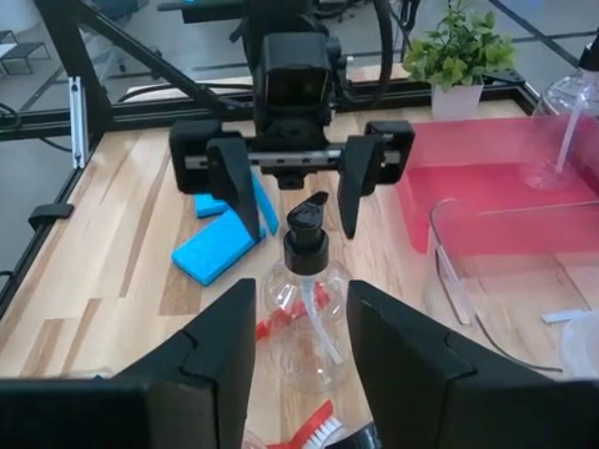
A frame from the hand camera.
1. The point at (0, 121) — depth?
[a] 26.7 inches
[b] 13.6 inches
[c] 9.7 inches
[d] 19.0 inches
a
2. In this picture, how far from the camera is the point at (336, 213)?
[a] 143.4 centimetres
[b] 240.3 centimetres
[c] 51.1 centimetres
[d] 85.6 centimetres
c
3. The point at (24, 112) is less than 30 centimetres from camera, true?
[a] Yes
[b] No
b
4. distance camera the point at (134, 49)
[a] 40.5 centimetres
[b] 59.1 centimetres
b
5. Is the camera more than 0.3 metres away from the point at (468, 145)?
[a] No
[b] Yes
b
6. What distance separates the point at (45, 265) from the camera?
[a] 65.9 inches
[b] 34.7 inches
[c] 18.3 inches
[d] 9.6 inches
c
